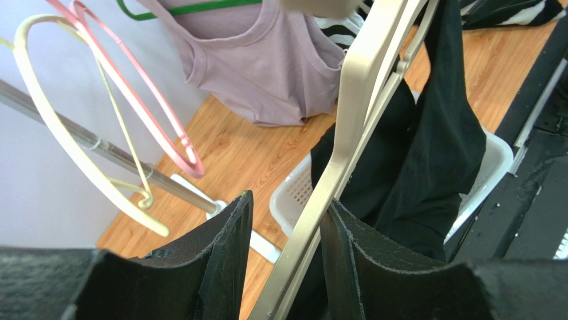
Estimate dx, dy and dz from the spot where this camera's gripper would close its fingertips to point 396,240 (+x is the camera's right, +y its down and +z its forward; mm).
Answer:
(163, 96, 279)

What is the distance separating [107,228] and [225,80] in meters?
0.554

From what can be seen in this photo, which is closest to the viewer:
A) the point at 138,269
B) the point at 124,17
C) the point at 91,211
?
the point at 138,269

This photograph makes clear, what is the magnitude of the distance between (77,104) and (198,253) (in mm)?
710

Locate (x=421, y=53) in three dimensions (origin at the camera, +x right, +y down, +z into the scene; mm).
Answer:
(316, -260, 678)

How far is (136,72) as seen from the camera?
0.678m

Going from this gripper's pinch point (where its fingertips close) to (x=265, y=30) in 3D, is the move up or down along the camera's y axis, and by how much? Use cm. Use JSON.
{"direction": "up", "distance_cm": 22.0}

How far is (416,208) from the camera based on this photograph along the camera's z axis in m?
0.425

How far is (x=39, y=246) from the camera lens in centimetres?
68.1

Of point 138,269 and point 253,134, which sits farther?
point 253,134

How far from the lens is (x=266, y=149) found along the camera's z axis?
2.369 ft

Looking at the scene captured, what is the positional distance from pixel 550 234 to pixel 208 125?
777 mm

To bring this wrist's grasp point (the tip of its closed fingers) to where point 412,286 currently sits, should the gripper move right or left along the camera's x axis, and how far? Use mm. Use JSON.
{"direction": "right", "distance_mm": 20}

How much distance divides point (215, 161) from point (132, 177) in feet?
0.806

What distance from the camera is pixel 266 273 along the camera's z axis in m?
0.599

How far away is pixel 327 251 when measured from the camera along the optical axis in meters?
0.112

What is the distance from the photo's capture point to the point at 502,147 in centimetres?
45.4

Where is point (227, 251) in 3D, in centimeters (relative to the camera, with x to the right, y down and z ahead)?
(-1.7, 2.5, 8.1)

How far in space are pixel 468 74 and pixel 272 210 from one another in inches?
20.24

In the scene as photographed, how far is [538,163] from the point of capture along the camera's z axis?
1.672ft

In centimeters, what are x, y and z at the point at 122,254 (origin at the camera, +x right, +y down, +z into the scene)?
(-43.3, 23.8, 74.6)

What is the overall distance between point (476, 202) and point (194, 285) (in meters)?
0.483

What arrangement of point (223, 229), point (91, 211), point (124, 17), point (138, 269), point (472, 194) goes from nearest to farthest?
point (138, 269), point (223, 229), point (472, 194), point (124, 17), point (91, 211)

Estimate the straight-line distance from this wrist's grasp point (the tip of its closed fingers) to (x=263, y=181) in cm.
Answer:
54.3

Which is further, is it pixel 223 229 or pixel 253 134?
pixel 253 134

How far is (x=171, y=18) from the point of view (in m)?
0.465

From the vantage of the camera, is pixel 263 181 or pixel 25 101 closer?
pixel 25 101
